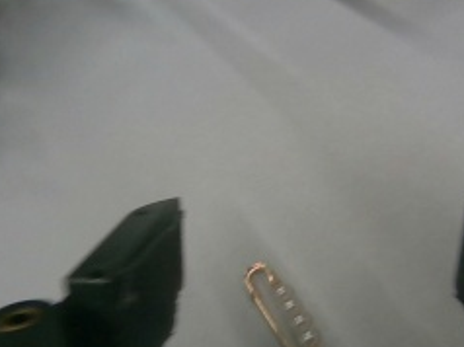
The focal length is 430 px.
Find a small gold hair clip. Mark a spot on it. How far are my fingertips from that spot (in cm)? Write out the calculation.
Where the fingertips would meet: pixel (311, 229), depth ≈ 11.2 cm
Small gold hair clip: pixel (289, 320), depth ≈ 13.3 cm
Forward = object depth - fingertip depth = 13.3 - 11.2 = 2.1 cm
Right of the fingertips ≈ -0.5 cm
Down from the fingertips ≈ 3.0 cm
Total distance = √(forward² + right² + down²) = √(2.1² + (-0.5)² + 3.0²) = 3.7 cm
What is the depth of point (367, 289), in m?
0.13
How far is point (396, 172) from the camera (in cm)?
15.7
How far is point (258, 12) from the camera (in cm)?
22.9
